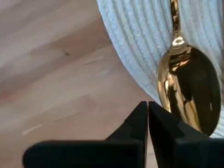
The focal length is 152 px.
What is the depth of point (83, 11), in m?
0.092
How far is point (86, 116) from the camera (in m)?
0.127
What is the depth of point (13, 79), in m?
0.109
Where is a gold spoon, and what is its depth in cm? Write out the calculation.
Location: (188, 91)
Edge pixels: (157, 68), (213, 67)
Apparent span = √((213 - 157)² + (68 - 67)²) = 56 px
True span ≈ 4.2 cm
Distance = focal length · true span / apparent span = 152 · 4.2 / 56 = 11.4 cm
